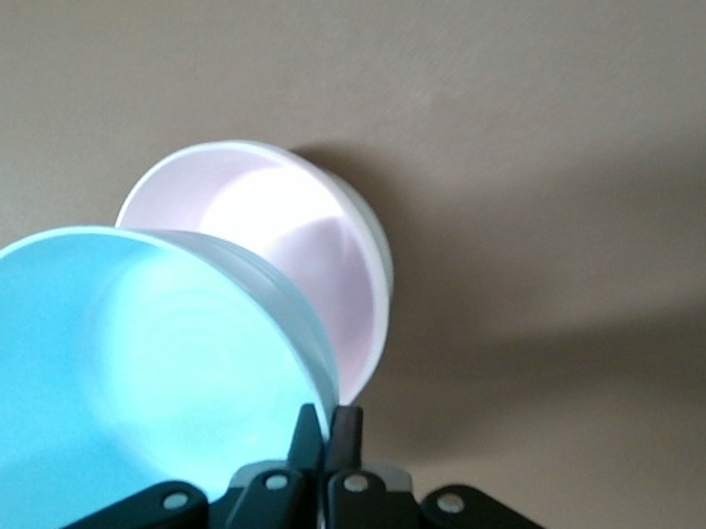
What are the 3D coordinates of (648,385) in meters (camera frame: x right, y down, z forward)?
(0.119, 0.049, 0.229)

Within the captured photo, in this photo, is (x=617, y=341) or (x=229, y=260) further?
(x=617, y=341)

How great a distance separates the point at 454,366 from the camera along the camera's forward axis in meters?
0.256

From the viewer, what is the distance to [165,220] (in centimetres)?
25.6

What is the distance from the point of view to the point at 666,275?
21.7cm

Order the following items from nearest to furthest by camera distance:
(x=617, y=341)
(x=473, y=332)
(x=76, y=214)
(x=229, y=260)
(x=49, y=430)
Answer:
1. (x=229, y=260)
2. (x=49, y=430)
3. (x=617, y=341)
4. (x=473, y=332)
5. (x=76, y=214)

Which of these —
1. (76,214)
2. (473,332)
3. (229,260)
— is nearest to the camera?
(229,260)

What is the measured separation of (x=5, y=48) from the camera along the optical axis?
30.6 cm

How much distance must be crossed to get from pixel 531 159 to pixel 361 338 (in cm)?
10.3

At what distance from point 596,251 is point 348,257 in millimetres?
101

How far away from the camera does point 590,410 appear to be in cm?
23.9

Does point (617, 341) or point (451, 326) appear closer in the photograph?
point (617, 341)

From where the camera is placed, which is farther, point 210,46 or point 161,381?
point 210,46

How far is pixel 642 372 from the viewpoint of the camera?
0.750ft

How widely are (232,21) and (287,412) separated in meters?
0.174

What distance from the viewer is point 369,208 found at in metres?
0.250

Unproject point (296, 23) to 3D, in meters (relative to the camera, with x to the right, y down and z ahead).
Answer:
(-0.025, -0.106, 0.247)

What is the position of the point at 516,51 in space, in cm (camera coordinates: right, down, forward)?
(6.4, -8.3, 21.8)

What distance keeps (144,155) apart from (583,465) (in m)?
0.251

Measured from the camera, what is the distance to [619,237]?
0.220m

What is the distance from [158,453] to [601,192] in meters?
0.189

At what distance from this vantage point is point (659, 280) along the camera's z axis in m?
0.219
